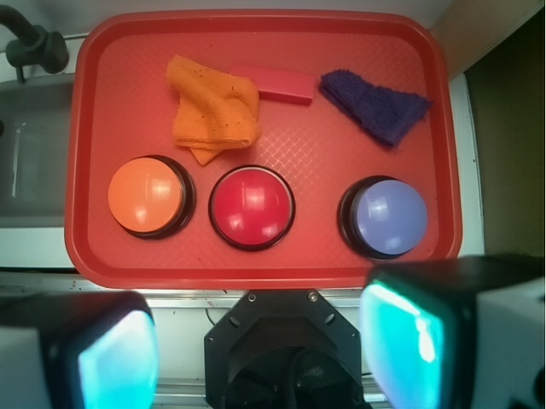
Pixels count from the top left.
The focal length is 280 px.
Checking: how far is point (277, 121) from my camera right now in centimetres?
29.4
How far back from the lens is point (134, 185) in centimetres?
25.2
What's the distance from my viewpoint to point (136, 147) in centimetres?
29.2
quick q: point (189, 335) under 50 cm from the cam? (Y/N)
Y
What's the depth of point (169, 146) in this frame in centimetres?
29.2
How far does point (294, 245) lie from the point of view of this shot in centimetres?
28.4
